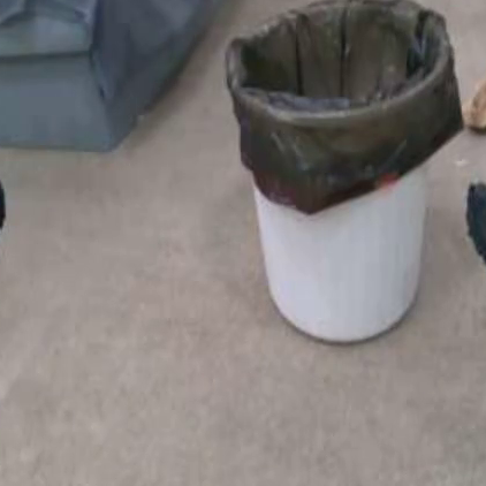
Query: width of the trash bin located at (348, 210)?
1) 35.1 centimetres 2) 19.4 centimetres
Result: 2
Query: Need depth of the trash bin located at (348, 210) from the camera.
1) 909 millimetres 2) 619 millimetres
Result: 2
